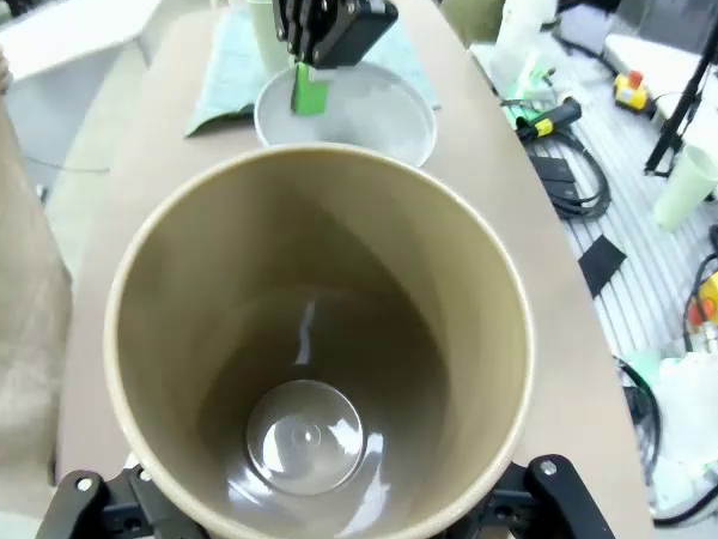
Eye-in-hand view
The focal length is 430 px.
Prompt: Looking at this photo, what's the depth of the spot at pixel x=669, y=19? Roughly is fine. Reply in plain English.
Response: About 98 inches.

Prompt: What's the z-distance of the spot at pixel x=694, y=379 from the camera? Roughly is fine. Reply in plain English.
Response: About 16 inches from the camera.

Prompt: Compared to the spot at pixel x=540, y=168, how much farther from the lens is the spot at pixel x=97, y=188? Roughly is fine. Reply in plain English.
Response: Roughly 41 inches farther from the camera.

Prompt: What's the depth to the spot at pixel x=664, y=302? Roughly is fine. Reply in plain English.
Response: Maybe 24 inches.

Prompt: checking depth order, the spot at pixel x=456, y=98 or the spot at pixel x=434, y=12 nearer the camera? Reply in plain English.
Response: The spot at pixel x=456, y=98 sits closer.

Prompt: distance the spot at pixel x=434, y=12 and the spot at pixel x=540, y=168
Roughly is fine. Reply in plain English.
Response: Close to 16 inches.

